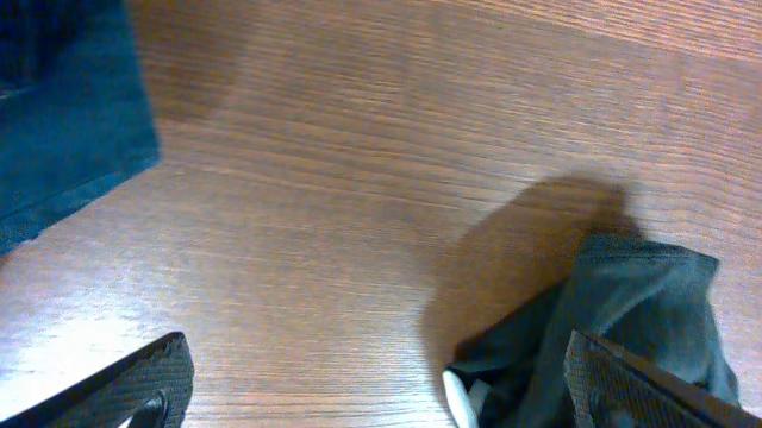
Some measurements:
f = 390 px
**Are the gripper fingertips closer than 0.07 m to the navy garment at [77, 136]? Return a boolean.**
False

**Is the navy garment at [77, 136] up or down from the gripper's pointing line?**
Up

